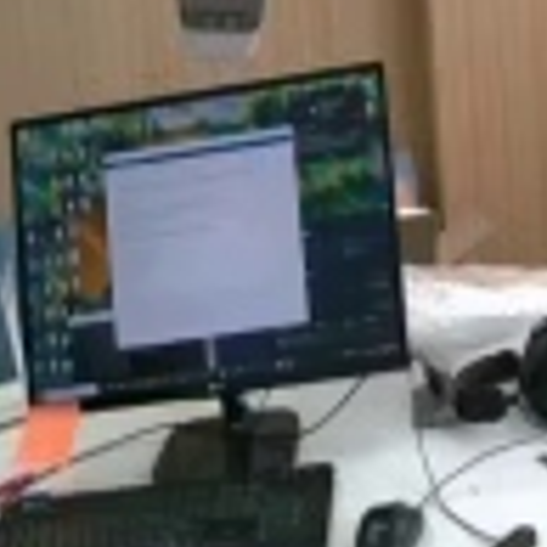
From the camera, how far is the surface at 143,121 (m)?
1.095 m.

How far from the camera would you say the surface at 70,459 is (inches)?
47.7 in.

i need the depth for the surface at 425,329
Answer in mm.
1122 mm.

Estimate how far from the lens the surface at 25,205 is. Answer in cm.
112.9 cm.

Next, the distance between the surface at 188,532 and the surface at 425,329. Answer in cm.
39.7 cm.

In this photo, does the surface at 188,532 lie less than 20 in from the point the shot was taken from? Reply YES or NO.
NO.

